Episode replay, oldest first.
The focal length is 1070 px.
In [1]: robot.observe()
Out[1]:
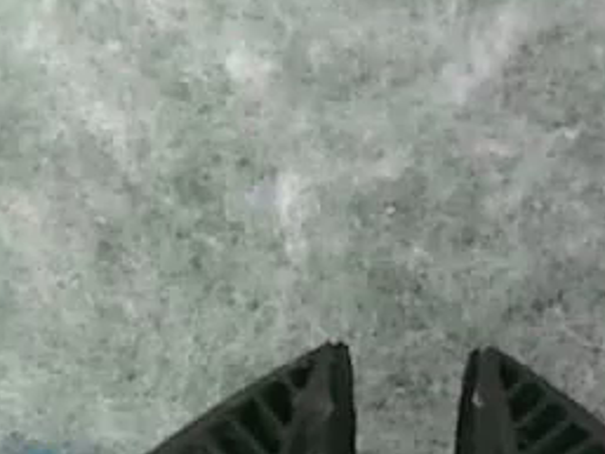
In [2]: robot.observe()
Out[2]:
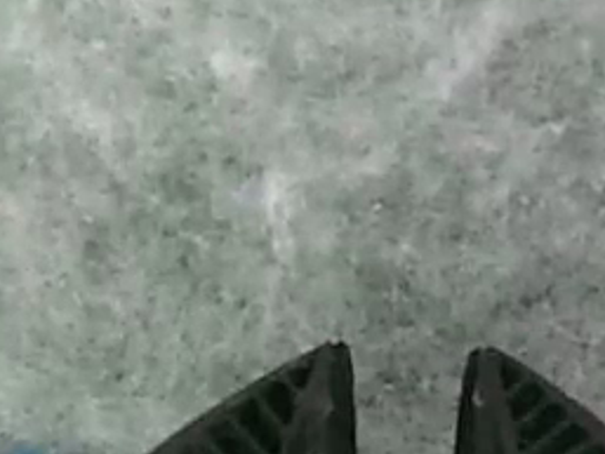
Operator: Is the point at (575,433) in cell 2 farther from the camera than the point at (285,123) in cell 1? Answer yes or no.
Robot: no
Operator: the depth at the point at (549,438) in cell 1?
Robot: about 10.9 cm
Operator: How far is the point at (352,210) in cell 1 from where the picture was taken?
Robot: about 13.3 cm
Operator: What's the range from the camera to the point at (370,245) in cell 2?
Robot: about 13.3 cm
